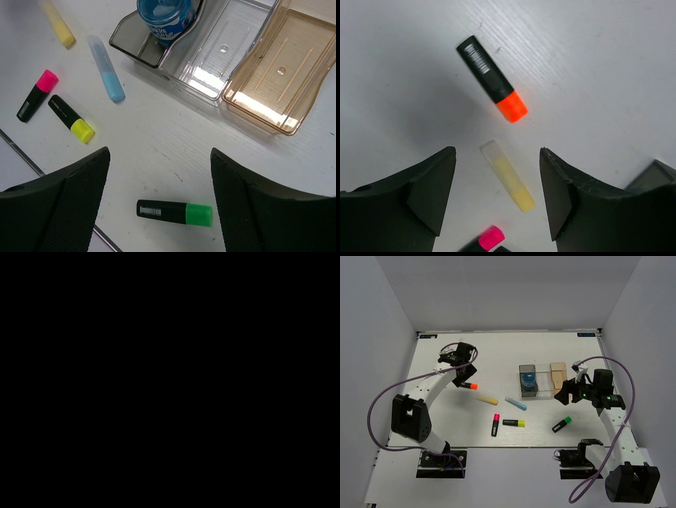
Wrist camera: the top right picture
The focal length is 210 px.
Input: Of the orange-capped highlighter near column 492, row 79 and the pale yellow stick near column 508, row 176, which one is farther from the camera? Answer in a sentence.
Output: The farther one is the pale yellow stick.
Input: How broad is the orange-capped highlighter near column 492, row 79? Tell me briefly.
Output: 27 mm or so.
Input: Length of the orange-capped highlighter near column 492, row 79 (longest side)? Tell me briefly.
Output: 106 mm or so.
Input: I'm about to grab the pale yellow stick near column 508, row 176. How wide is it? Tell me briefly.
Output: Around 25 mm across.
